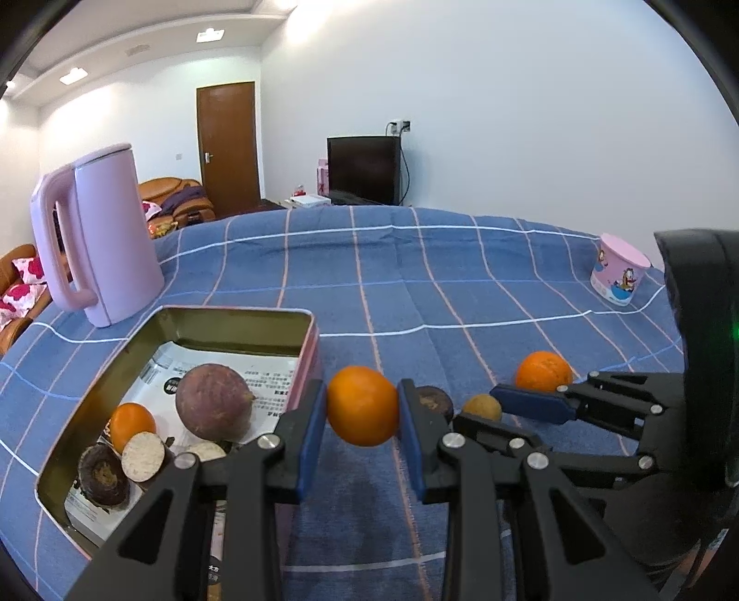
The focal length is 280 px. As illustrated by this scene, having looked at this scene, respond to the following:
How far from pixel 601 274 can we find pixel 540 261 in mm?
113

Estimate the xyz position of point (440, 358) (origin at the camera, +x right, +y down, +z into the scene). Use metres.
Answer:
(0.065, 0.034, 0.224)

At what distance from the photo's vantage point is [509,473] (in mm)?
65

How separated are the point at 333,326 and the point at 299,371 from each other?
0.108 m

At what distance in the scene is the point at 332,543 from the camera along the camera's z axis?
10.8cm

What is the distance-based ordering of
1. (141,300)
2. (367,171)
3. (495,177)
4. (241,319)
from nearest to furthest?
(241,319), (141,300), (495,177), (367,171)

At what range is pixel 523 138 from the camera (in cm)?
88.9

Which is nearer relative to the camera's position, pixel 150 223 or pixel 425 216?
pixel 425 216

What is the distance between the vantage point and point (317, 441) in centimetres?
8.9

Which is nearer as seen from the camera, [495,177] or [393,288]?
[393,288]

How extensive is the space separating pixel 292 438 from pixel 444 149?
1.572m

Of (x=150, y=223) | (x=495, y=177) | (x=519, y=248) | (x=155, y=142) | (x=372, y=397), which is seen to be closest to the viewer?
(x=372, y=397)

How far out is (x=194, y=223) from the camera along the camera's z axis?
2567 millimetres

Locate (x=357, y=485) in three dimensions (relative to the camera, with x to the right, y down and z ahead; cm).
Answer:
(-0.2, 9.4, 13.7)

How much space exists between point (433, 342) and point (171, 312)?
23.2cm

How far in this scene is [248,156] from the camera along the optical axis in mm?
3484

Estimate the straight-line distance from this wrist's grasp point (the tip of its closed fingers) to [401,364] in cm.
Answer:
9.2

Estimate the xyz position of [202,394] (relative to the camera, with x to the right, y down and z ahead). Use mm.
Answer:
(-86, 42, 131)

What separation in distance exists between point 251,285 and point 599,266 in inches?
20.16

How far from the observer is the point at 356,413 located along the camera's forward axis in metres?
0.109

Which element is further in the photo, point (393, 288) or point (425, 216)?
point (425, 216)

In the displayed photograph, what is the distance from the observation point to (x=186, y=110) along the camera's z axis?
99.52 inches

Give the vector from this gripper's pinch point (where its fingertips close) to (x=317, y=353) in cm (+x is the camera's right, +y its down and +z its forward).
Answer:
(-2.9, -1.0, 5.6)

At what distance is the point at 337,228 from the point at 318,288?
0.098m

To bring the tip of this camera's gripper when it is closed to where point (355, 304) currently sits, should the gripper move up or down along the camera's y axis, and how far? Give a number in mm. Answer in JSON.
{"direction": "up", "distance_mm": 46}

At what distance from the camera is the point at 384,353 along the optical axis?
22.8 cm

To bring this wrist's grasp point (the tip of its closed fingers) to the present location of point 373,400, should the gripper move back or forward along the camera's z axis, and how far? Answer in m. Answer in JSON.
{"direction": "back", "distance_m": 0.019}
